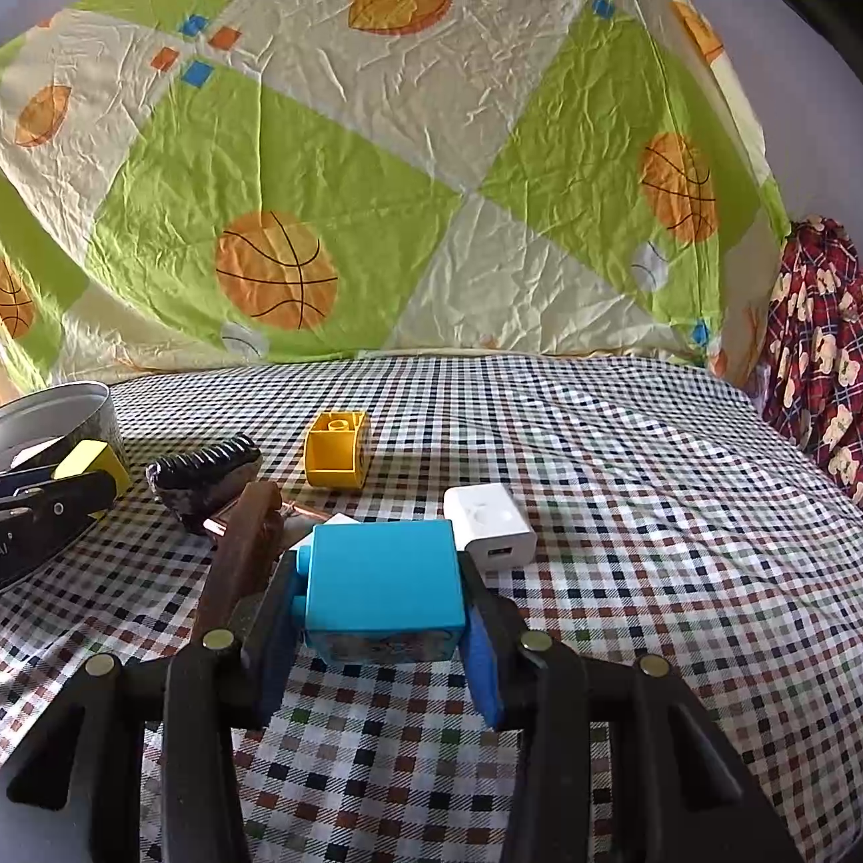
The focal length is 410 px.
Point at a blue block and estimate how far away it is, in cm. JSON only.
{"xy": [382, 584], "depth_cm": 9.7}
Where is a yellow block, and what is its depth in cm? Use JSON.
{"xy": [93, 455], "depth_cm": 16.3}
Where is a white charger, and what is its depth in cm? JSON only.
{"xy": [486, 518], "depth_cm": 19.4}
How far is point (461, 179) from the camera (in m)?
0.389
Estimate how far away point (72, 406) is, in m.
0.351
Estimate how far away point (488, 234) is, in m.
0.421
